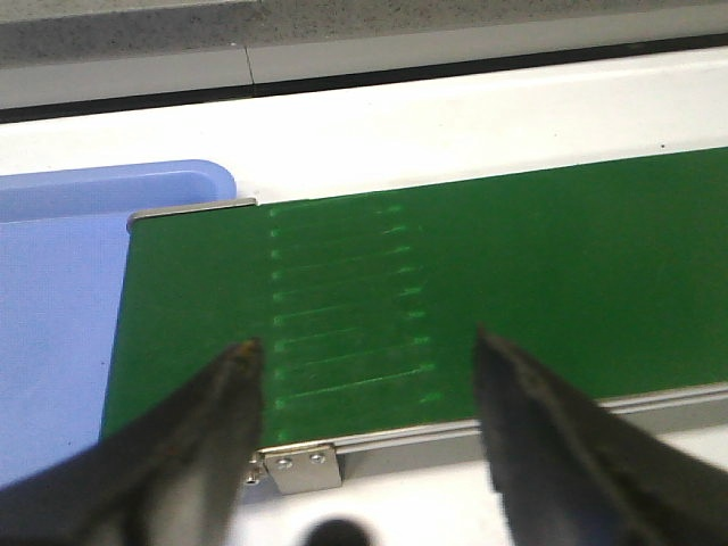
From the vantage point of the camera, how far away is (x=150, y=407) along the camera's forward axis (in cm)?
26.9

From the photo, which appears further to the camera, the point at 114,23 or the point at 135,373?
the point at 114,23

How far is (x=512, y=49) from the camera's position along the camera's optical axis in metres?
0.502

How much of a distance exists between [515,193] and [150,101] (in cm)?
33.9

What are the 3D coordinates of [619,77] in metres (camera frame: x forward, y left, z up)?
(0.496, -0.223, 0.151)

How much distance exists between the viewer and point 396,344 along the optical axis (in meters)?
0.284

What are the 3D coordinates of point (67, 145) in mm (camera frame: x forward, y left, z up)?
(468, 246, 87)

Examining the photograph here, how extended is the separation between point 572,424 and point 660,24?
530mm

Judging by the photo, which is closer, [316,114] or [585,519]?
[585,519]

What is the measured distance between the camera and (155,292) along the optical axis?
0.306m

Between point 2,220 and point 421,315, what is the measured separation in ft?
1.077

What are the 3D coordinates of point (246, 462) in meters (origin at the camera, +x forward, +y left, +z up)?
(0.105, 0.022, -0.040)

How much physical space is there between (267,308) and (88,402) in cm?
13.7

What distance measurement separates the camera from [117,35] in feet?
1.441

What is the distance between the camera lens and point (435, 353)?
0.919ft

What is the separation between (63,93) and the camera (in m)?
0.482

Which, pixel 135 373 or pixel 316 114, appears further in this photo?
pixel 316 114

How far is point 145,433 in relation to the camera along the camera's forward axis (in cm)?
7.6

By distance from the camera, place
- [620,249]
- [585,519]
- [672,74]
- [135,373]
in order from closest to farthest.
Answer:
1. [585,519]
2. [135,373]
3. [620,249]
4. [672,74]

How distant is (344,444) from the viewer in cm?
25.8

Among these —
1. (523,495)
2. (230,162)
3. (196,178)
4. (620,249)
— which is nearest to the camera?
(523,495)

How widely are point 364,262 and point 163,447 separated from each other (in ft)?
0.798

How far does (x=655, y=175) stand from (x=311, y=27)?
0.279m
